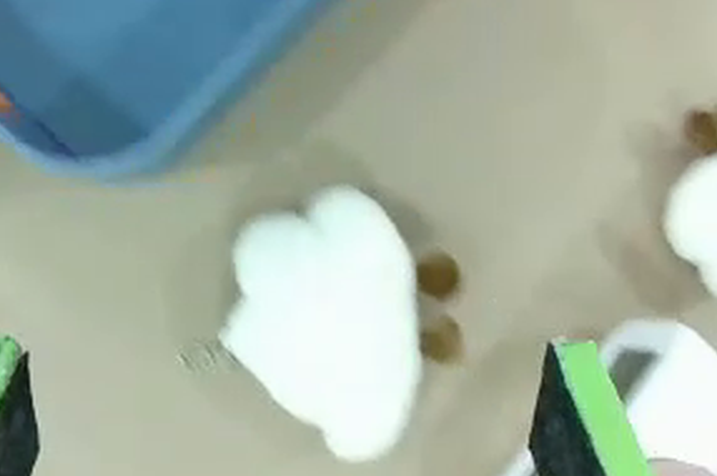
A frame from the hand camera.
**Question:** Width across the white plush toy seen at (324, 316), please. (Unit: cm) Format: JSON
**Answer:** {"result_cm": 7.4}

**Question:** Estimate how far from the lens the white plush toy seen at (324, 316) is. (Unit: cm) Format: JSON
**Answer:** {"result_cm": 33.6}

